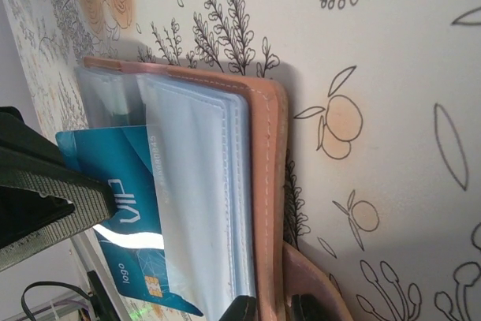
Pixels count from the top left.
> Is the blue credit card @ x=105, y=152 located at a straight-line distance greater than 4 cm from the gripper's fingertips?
Yep.
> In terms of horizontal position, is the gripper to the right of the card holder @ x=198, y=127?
Yep.
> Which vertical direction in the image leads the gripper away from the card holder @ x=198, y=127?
Down.
